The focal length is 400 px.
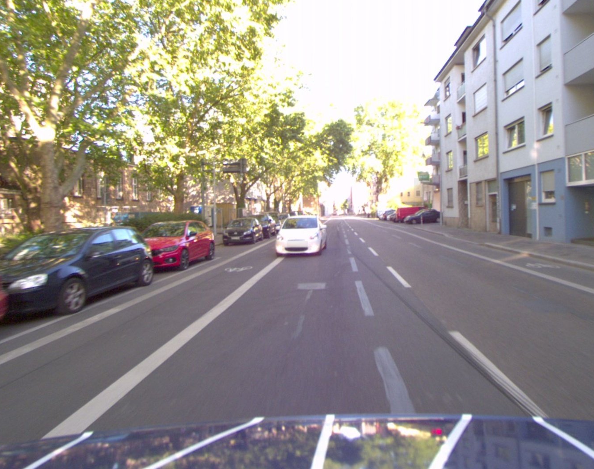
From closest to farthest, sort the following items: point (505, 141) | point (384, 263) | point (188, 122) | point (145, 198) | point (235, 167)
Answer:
1. point (384, 263)
2. point (505, 141)
3. point (188, 122)
4. point (235, 167)
5. point (145, 198)

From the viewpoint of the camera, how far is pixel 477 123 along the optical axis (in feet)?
78.4

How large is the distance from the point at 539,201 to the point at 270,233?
615 inches

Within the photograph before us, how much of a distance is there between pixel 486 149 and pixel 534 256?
586 inches

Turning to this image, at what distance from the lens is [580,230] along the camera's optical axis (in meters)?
14.7

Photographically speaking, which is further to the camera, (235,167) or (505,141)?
(235,167)

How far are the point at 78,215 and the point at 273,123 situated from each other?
84.1ft

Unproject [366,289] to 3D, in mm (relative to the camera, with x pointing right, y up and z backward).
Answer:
(1536, -1168, -8640)

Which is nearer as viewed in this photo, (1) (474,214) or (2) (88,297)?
(2) (88,297)

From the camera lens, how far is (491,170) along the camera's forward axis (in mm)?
22141

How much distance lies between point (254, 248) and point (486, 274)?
11918mm

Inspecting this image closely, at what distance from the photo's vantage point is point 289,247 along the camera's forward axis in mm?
14023

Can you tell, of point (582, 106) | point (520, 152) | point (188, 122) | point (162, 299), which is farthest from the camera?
point (188, 122)

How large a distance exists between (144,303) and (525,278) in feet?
28.2

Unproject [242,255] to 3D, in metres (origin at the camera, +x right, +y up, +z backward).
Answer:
(-2.18, -0.82, -17.36)

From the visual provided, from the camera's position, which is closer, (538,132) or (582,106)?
(582,106)

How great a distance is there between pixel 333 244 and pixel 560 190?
10.2 metres

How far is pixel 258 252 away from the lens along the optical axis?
18.0 meters

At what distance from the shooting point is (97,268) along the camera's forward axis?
26.4ft

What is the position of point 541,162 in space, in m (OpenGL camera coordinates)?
(10.61, 3.11, -16.36)

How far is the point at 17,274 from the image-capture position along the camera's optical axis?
281 inches

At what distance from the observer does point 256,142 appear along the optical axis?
30.7 meters

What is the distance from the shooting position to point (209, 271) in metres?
12.6
